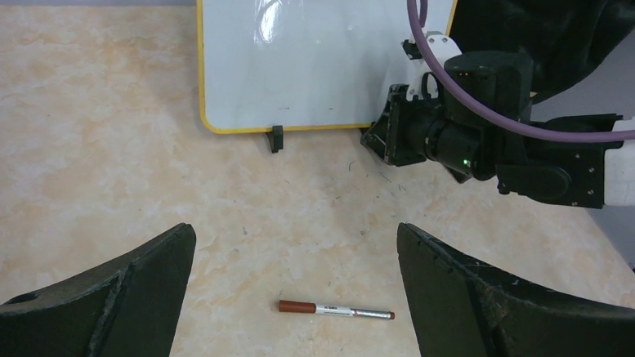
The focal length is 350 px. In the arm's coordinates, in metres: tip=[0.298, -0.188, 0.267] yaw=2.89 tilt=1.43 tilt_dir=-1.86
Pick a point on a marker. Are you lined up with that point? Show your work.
Marker: at (289, 305)
Where the gripper would land, going straight down: (226, 333)
Offset right in the picture ≈ 0.063 m
Offset up in the picture ≈ 0.030 m
Picture right, in the arm's axes = (cos(yaw), sin(yaw)) = (cos(2.89), sin(2.89)) = (-0.969, 0.249)
Picture up, in the arm's axes = (-sin(yaw), cos(yaw)) = (-0.249, -0.969)
Move = offset right × picture right + offset up × picture up = 0.063 × (-0.969, 0.249) + 0.030 × (-0.249, -0.969) = (-0.069, -0.013) m
Target = tip + move = (0.298, -0.188) + (-0.069, -0.013) = (0.229, -0.201) m
Length of the move = √((-0.069)² + (-0.013)²) = 0.070 m
Lined up (within 0.02 m)? 0.070 ≥ 0.02, so no
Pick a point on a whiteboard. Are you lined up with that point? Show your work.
Whiteboard: at (304, 60)
Where the gripper would land, going straight down: (226, 333)
Offset right in the picture ≈ 0.056 m
Offset up in the picture ≈ 0.314 m
Picture right, in the arm's axes = (cos(yaw), sin(yaw)) = (cos(2.89), sin(2.89)) = (-0.969, 0.249)
Picture up, in the arm's axes = (-sin(yaw), cos(yaw)) = (-0.249, -0.969)
Move = offset right × picture right + offset up × picture up = 0.056 × (-0.969, 0.249) + 0.314 × (-0.249, -0.969) = (-0.132, -0.290) m
Target = tip + move = (0.298, -0.188) + (-0.132, -0.290) = (0.166, -0.478) m
Length of the move = √((-0.132)² + (-0.290)²) = 0.319 m
Lined up (within 0.02 m)? 0.319 ≥ 0.02, so no
